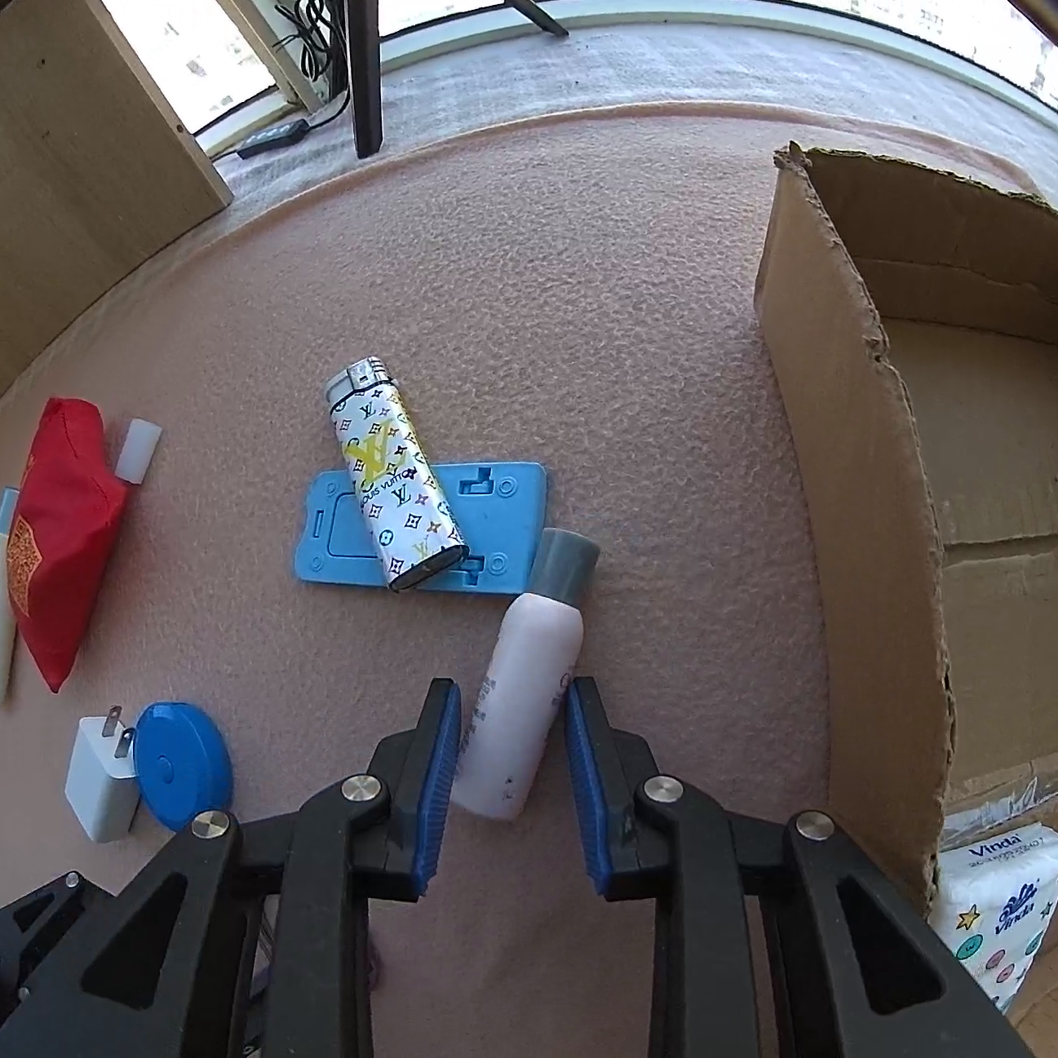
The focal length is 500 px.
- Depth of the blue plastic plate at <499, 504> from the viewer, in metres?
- about 0.134 metres
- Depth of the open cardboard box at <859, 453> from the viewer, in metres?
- about 0.079 metres
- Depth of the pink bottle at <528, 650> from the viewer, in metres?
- about 0.115 metres
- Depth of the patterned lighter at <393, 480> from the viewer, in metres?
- about 0.132 metres
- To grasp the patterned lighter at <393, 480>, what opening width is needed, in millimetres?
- about 22 millimetres
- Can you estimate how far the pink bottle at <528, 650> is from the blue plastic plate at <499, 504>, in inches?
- about 1.6 inches
